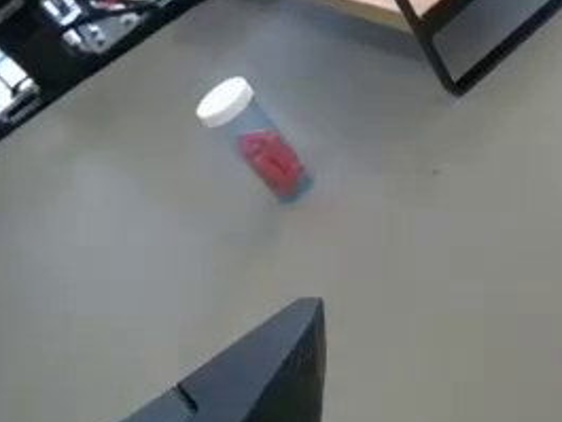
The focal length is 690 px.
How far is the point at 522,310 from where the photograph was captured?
20.7 centimetres

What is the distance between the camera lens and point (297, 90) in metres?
0.407

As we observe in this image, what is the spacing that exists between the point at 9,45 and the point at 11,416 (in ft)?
1.213

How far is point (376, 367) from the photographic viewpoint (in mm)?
230

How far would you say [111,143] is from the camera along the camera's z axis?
494 mm

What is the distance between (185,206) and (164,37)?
10.05 inches

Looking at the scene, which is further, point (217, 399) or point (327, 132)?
point (327, 132)

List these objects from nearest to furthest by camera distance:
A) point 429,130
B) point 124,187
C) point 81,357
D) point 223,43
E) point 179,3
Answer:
point 429,130 → point 81,357 → point 124,187 → point 223,43 → point 179,3

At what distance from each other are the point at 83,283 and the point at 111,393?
0.302ft

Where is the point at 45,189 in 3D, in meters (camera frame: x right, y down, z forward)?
(-0.149, -0.013, 0.499)

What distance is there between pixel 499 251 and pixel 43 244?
297 millimetres

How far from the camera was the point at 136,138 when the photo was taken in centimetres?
47.6

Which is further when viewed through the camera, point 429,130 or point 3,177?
point 3,177

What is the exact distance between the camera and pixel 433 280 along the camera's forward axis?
0.788ft

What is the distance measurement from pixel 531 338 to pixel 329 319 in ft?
0.269

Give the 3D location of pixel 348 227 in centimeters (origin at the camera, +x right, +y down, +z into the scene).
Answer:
(2.8, 0.7, 29.1)

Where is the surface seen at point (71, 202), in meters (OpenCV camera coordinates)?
(-0.124, -0.005, 0.463)

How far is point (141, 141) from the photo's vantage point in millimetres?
471

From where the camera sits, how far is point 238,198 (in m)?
0.360

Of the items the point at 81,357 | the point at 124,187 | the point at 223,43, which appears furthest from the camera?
the point at 223,43

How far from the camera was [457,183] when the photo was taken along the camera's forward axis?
268mm

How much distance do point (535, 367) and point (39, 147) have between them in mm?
450

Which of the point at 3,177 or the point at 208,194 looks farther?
the point at 3,177
